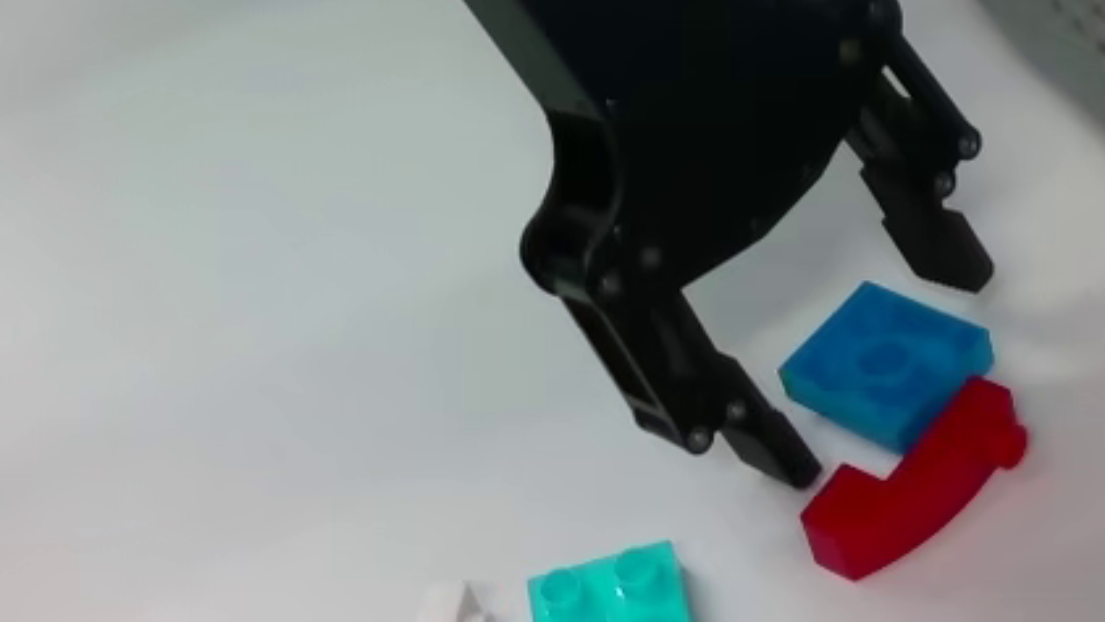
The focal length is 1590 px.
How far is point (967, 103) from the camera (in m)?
0.416
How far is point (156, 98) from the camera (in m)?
0.571
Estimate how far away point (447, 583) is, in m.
0.336
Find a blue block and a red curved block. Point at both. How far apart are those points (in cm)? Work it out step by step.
Blue block: pixel (883, 360), depth ≈ 34.5 cm
Red curved block: pixel (919, 478), depth ≈ 31.7 cm
Offset across the image ≈ 1.9 cm
Depth offset = 34.5 - 31.7 = 2.8 cm
Straight-line distance = √(offset across the image² + depth offset²) = √(1.9² + 2.8²) = 3.4 cm
